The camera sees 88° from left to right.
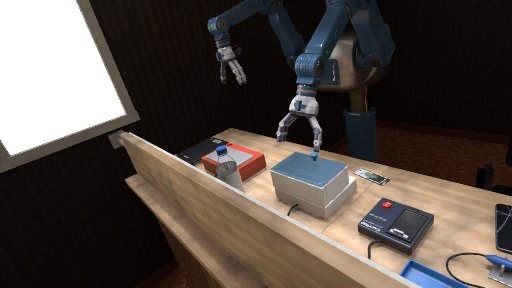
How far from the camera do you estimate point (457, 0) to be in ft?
7.302

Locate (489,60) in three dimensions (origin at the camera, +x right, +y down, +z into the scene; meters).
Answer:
(1.953, -0.699, 2.234)

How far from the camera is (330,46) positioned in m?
0.794

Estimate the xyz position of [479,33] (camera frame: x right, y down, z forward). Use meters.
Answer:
(1.849, -0.914, 2.210)

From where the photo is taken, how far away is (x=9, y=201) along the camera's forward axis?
1.265 meters

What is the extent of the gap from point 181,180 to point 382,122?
3040mm

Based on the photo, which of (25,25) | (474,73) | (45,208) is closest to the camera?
(25,25)

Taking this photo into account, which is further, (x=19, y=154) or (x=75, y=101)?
(x=75, y=101)

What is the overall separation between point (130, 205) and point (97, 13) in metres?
1.073

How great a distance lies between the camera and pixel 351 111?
59.69 inches

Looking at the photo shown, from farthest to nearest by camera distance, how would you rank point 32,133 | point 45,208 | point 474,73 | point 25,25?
point 474,73
point 45,208
point 32,133
point 25,25

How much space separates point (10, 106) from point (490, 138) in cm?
350.6

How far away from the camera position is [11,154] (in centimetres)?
124.3

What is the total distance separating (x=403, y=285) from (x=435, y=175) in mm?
2339

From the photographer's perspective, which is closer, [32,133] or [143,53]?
[32,133]

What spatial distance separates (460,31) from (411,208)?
2.447m

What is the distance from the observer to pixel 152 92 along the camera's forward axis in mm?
1592

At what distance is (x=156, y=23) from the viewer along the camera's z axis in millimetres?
1535

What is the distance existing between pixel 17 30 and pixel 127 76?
0.474 meters

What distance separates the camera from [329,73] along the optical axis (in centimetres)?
124.9

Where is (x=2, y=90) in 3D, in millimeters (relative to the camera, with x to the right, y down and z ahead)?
(-1124, -237, 1185)

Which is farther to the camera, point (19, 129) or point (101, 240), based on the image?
point (101, 240)

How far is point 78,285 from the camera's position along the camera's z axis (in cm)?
152.7
